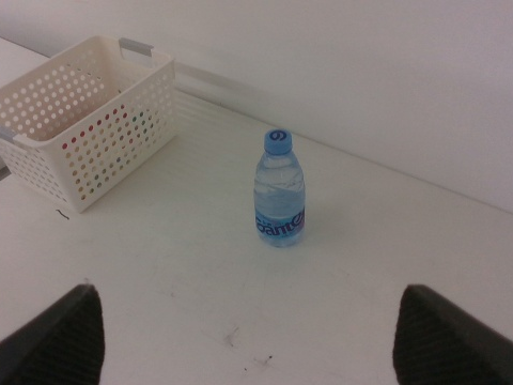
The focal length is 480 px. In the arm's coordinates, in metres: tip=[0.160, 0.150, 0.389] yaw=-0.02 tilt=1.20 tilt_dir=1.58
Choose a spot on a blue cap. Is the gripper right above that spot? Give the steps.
Blue cap: pixel (279, 137)
Where the gripper would land: below the image
Offset right in the image ≈ 0.038 m
Offset up in the image ≈ 0.366 m
Image right, in the arm's axes = (cos(yaw), sin(yaw)) = (cos(-0.02), sin(-0.02)) = (1.000, -0.020)
Image up, in the arm's axes = (-sin(yaw), cos(yaw)) = (0.020, 1.000)
Move = offset right · image right + offset up · image up = 0.038 · (1.000, -0.020) + 0.366 · (0.020, 1.000) = (0.045, 0.365) m
Goal = tip + move = (0.160, 0.150) + (0.045, 0.365) = (0.205, 0.515) m
Length of the move = √(0.045² + 0.365²) = 0.368 m
Lined up (within 0.02 m)? 0.368 ≥ 0.02, so no
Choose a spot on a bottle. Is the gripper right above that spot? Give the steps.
Bottle: pixel (279, 180)
Where the gripper would land: below the image
Offset right in the image ≈ 0.037 m
Offset up in the image ≈ 0.357 m
Image right, in the arm's axes = (cos(yaw), sin(yaw)) = (cos(-0.02), sin(-0.02)) = (1.000, -0.020)
Image up, in the arm's axes = (-sin(yaw), cos(yaw)) = (0.020, 1.000)
Move = offset right · image right + offset up · image up = 0.037 · (1.000, -0.020) + 0.357 · (0.020, 1.000) = (0.044, 0.356) m
Goal = tip + move = (0.160, 0.150) + (0.044, 0.356) = (0.204, 0.506) m
Length of the move = √(0.044² + 0.356²) = 0.359 m
Lined up (within 0.02 m)? 0.359 ≥ 0.02, so no
